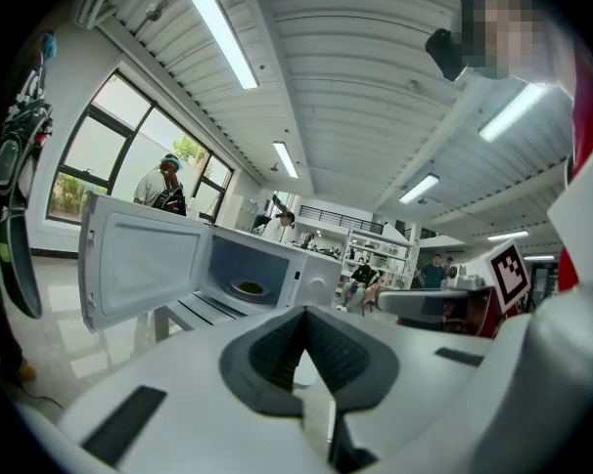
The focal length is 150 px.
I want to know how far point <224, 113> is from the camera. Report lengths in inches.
66.2
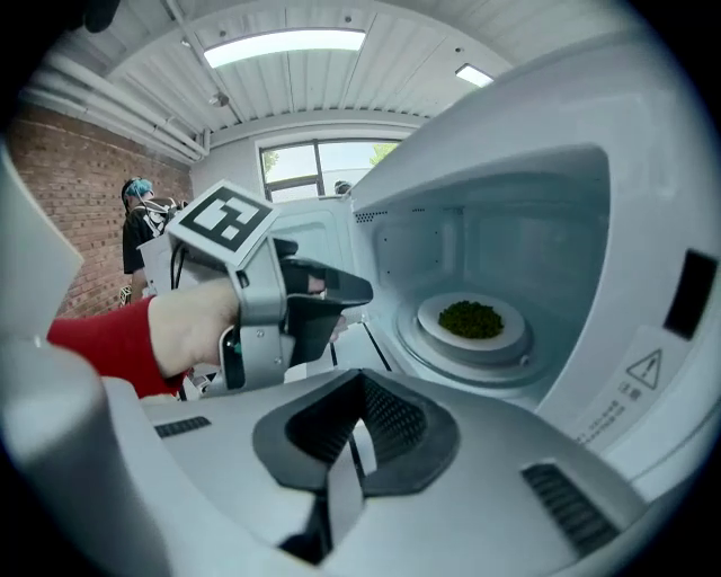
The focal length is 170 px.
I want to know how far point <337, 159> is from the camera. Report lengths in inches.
80.0
